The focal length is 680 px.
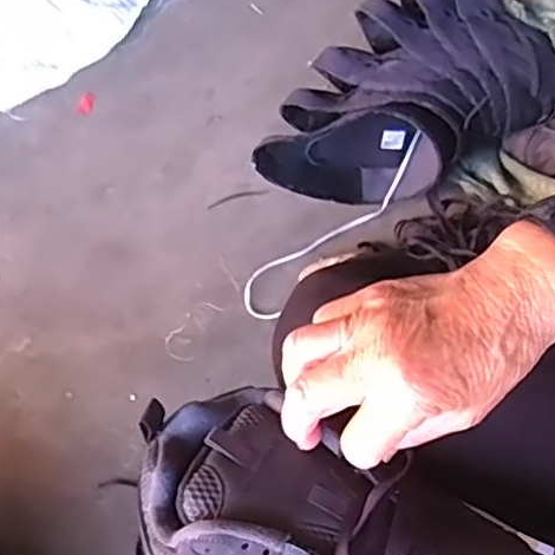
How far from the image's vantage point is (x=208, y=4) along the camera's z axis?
1108 millimetres

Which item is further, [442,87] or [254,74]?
[254,74]

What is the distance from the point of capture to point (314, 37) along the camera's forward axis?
106.9 centimetres

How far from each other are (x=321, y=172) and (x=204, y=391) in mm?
322

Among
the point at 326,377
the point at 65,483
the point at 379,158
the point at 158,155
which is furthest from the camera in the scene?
the point at 158,155

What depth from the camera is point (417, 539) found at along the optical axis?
33.3 cm

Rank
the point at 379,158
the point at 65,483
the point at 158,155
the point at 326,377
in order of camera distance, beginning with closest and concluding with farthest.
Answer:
1. the point at 326,377
2. the point at 65,483
3. the point at 379,158
4. the point at 158,155

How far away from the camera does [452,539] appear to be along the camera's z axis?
337 mm

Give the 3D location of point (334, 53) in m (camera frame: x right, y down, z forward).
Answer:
(0.072, -0.273, 0.861)

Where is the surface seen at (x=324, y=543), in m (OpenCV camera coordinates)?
(0.023, 0.132, 0.327)

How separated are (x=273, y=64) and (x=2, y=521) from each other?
2.382 ft

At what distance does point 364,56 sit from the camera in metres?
0.871

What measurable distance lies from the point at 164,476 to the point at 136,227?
63.2cm

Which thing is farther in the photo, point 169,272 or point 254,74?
point 254,74

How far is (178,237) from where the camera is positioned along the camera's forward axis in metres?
0.940

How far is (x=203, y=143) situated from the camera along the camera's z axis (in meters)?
1.015

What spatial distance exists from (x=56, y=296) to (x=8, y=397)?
0.141 metres

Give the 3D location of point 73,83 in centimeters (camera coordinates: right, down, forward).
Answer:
(-29.9, -28.5, 107.7)

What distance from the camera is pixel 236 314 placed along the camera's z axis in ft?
2.875

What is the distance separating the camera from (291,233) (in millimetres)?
913

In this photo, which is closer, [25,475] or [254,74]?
[25,475]

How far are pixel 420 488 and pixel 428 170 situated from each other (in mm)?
577

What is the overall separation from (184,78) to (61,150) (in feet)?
0.681
